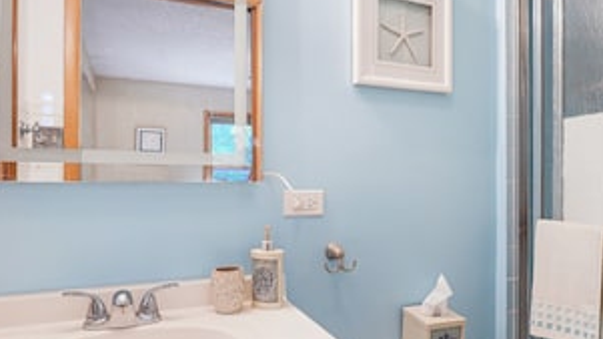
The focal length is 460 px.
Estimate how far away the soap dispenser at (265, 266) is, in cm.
116.6
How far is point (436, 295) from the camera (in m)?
1.37
